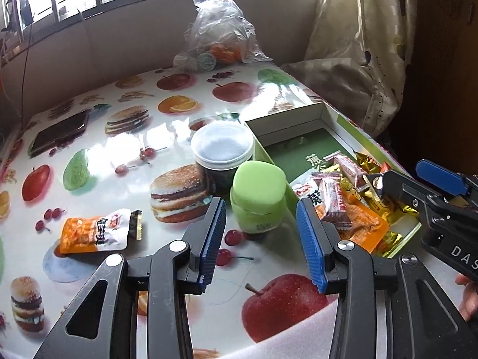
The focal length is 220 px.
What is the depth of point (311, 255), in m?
0.08
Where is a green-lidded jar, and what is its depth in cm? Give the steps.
Position in the image: (258, 194)
Edges: (230, 198), (285, 197)
Size in the image = √((285 - 230)² + (198 - 197)²) = 55 px
Actual size ≈ 5.0 cm
Distance from the camera = focal length × actual size / size in the image = 220 × 5.0 / 55 = 20.0 cm
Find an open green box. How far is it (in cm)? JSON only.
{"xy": [289, 112], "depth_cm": 32.9}
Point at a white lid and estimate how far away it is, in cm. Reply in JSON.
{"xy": [222, 146], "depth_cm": 23.4}
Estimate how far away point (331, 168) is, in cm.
27.6
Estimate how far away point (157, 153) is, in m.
0.30
